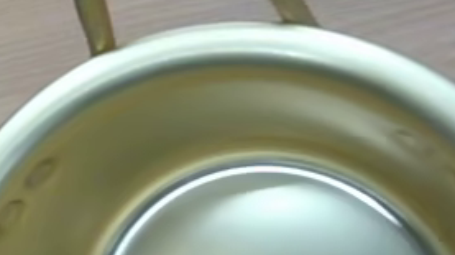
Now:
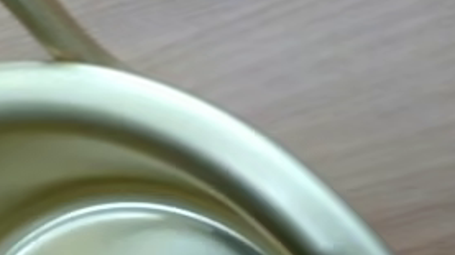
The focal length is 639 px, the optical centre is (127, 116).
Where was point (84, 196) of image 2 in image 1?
[243, 150]
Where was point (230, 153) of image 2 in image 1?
[431, 102]
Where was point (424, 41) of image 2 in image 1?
out of view
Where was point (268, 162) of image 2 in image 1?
out of view
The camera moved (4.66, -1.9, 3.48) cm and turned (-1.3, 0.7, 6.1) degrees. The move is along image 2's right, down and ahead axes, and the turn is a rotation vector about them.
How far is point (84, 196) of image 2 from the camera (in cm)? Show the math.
Match in image 1: (243, 150)
Lens distortion: small
With the camera's turn undone = (243, 150) rotated by (1.3, -0.7, -6.1) degrees = (237, 123)
Parallax in x = 237 - 84 = 153 px
Pixels from centre = 237 - 127 = 110 px
Depth = (focal length × move right - pixels from centre × move ahead) / parallax = (639 × 4.66 - 110 × 3.48) / 153 = (2977.74 - 382.8) / 153 = 2594.94 / 153 = 17.0 cm
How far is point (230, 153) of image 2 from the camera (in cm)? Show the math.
Match in image 1: (431, 102)
Lens distortion: small
With the camera's turn undone = (431, 102) rotated by (1.3, -0.7, -6.1) degrees = (418, 56)
Parallax in x = 418 - 230 = 188 px
Pixels from centre = 418 - 127 = 291 px
Depth = (focal length × move right - pixels from centre × move ahead) / parallax = (639 × 4.66 - 291 × 3.48) / 188 = (2977.74 - 1012.68) / 188 = 1965.06 / 188 = 10.5 cm
